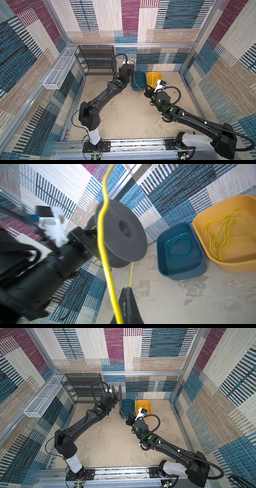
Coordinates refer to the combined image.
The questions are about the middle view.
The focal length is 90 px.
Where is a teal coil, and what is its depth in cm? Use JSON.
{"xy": [178, 245], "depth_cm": 44.8}
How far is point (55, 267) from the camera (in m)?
0.153
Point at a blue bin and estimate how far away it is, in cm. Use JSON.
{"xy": [180, 269], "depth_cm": 37.7}
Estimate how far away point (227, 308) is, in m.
0.233
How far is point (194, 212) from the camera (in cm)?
47.2
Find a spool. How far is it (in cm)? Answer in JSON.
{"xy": [121, 233], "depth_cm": 25.6}
